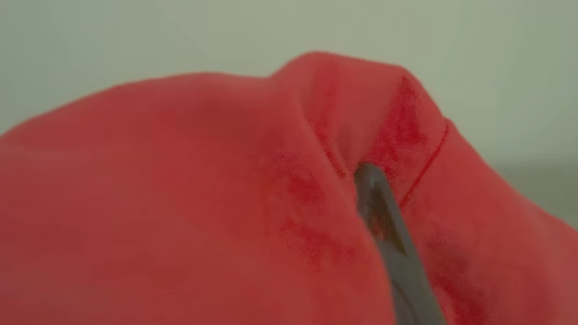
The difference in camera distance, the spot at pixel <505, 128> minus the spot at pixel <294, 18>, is 8 cm.
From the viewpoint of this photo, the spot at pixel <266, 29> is 37 cm away.
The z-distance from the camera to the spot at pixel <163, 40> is 37 cm.
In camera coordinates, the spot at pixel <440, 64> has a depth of 40 cm.
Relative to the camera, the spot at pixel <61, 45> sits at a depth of 36 cm.
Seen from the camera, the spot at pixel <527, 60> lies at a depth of 40 cm.
